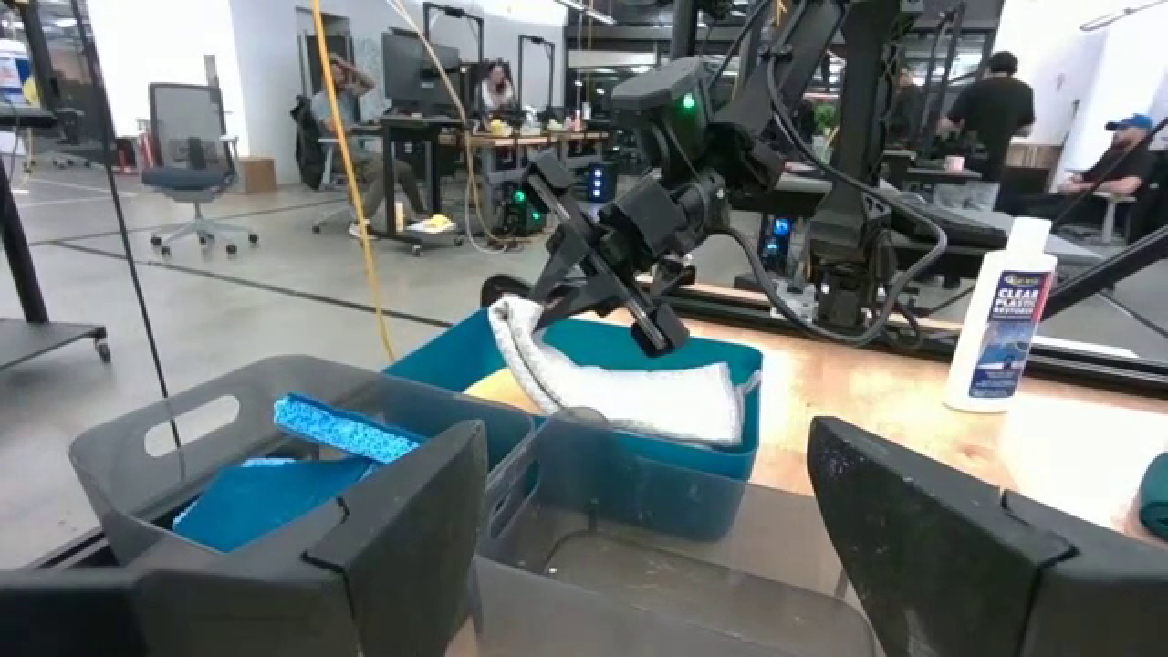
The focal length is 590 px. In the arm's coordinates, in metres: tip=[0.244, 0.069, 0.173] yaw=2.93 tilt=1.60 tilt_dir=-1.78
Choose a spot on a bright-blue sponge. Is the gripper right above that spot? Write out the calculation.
Bright-blue sponge: pixel (347, 429)
Going straight down, the gripper lands: below the image
Gap right in the image ≈ -0.127 m
Gap up in the image ≈ 0.169 m
Image right, in the arm's axes = (cos(yaw), sin(yaw)) = (cos(2.93), sin(2.93)) = (-0.978, 0.210)
Image up, in the arm's axes = (-sin(yaw), cos(yaw)) = (-0.210, -0.978)
Move = gap right × image right + gap up × image up = -0.127 × (-0.978, 0.210) + 0.169 × (-0.210, -0.978) = (0.089, -0.192) m
Goal = tip + move = (0.244, 0.069) + (0.089, -0.192) = (0.333, -0.123) m
Distance to move = √(0.089² + (-0.192)²) = 0.212 m
Lined up (within 0.02 m)? 0.212 ≥ 0.02, so no
